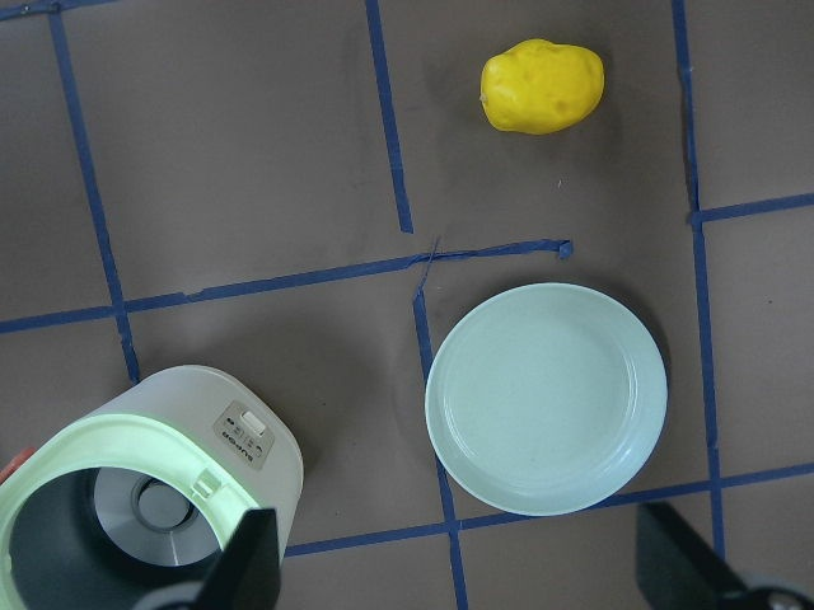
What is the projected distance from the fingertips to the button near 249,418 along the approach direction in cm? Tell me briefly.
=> 27.5 centimeters more.
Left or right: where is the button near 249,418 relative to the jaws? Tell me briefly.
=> My answer: left.
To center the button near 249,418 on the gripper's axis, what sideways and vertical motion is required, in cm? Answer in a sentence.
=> You'd move 13.1 centimeters left and 5.8 centimeters down.
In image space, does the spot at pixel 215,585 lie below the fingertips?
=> Yes.
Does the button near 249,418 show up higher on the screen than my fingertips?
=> Yes.
